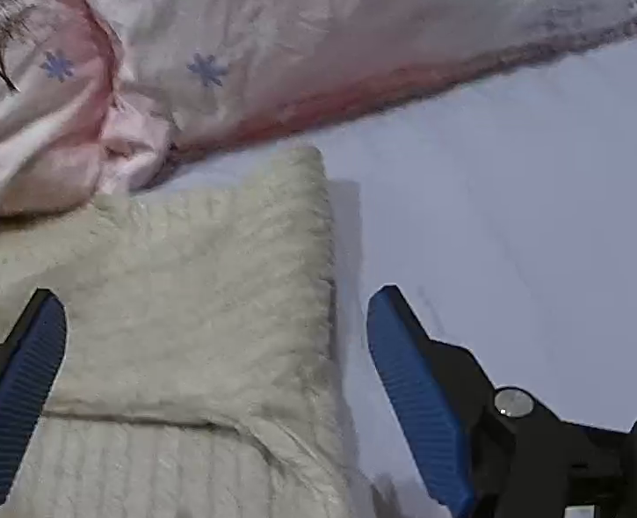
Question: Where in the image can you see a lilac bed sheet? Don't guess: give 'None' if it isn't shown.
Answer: x=617, y=223

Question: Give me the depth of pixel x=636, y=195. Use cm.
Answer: Estimated at 24.8 centimetres.

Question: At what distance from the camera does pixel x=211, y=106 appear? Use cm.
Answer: I'd say 34.7 centimetres.

